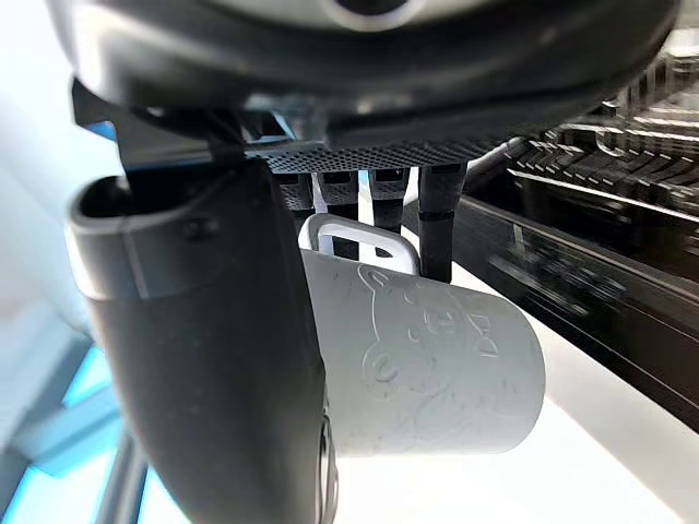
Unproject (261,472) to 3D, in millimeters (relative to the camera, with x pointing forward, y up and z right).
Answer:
(62, -38, -17)

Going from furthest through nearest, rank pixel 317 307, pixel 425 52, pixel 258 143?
1. pixel 317 307
2. pixel 258 143
3. pixel 425 52

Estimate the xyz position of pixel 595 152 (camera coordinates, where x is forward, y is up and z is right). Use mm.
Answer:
(449, 157, 326)

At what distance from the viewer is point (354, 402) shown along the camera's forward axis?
0.09m

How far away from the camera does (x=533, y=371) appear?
117 mm

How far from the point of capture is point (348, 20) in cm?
4.0

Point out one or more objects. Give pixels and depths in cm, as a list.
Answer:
- cup [425, 371]: 9.7 cm

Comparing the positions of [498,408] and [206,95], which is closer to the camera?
[206,95]

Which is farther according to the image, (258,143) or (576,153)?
(576,153)

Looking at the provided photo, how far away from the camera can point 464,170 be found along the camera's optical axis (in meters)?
0.11

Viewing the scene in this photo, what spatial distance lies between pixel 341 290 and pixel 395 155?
1.55 inches

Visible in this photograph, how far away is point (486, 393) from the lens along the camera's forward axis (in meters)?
0.10

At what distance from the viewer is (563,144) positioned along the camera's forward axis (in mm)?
492

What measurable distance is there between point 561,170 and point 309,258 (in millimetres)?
499

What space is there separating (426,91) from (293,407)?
0.06m

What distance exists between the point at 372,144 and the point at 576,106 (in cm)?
3.3

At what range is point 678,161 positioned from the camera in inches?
14.68

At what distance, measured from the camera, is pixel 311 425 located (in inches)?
2.80
